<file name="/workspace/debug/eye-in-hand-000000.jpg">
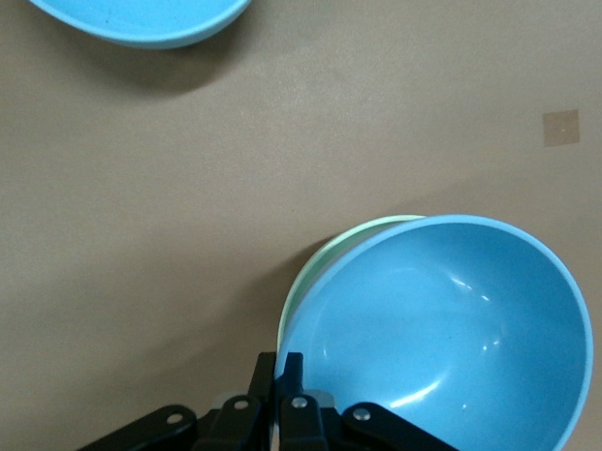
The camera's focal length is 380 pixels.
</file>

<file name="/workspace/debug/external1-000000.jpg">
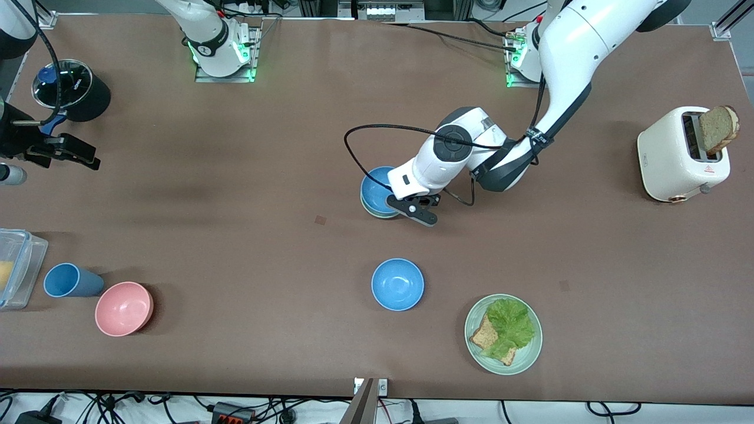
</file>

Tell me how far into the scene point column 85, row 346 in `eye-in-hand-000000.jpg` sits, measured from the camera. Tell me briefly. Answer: Approximately 22.8 centimetres.
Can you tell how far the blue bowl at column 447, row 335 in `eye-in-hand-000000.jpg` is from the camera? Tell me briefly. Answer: Depth: 18.1 centimetres.
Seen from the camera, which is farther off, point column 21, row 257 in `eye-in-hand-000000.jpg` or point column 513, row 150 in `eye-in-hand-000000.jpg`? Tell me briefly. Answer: The farther one is point column 513, row 150 in `eye-in-hand-000000.jpg`.
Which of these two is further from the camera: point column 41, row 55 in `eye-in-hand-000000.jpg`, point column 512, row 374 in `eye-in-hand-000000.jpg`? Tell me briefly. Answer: Point column 41, row 55 in `eye-in-hand-000000.jpg`, I'd say.
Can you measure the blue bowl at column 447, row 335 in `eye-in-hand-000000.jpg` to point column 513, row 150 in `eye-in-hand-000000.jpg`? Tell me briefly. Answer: 15.7 centimetres or so.
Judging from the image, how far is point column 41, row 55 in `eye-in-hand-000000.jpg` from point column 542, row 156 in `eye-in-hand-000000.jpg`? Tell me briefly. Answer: I get 32.7 centimetres.
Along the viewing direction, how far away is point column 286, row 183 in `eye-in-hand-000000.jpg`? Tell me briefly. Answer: The depth is 23.9 centimetres.
